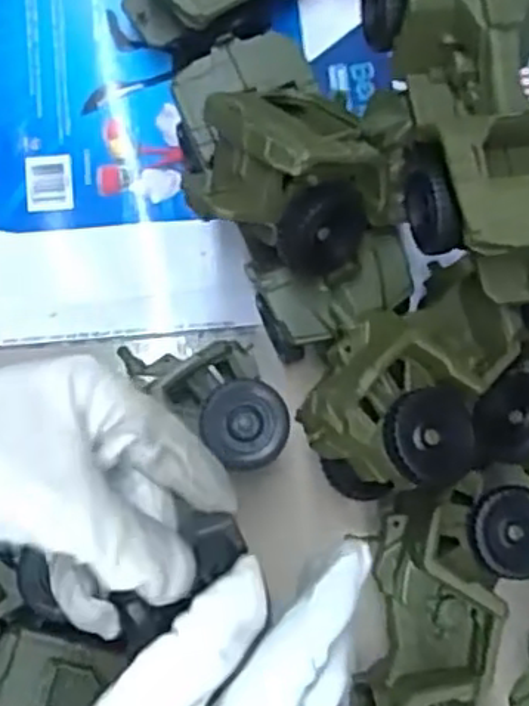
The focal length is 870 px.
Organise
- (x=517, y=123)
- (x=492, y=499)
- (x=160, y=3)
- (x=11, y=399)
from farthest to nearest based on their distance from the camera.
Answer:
1. (x=160, y=3)
2. (x=492, y=499)
3. (x=517, y=123)
4. (x=11, y=399)

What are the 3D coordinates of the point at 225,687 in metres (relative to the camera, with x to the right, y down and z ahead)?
(-0.014, 0.114, 0.305)

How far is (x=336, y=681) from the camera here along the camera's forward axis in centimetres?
32.7

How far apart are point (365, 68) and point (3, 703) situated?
41.6cm

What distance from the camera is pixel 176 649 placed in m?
0.31

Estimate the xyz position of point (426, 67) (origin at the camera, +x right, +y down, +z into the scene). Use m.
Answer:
(0.082, -0.144, 0.434)

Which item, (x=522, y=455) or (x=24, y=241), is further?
(x=24, y=241)

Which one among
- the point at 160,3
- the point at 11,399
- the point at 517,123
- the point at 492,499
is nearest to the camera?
the point at 11,399

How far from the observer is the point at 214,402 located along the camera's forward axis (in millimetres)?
442

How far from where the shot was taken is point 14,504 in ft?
0.95

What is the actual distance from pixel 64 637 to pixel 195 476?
14.3 cm

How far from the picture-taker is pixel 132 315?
517mm

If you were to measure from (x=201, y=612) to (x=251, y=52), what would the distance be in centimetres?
30.9

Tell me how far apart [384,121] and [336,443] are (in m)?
0.17

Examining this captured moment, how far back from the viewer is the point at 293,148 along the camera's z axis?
37.4 cm

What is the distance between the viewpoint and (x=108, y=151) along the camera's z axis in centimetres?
52.9

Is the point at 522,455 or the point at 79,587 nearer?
the point at 79,587

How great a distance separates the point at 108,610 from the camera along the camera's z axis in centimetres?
32.7

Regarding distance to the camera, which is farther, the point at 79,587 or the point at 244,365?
the point at 244,365

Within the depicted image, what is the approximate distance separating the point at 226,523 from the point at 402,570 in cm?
15.2

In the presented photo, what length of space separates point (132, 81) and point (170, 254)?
114mm

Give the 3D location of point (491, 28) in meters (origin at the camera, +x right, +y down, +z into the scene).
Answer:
(0.104, -0.149, 0.396)

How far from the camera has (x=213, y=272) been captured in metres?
0.53
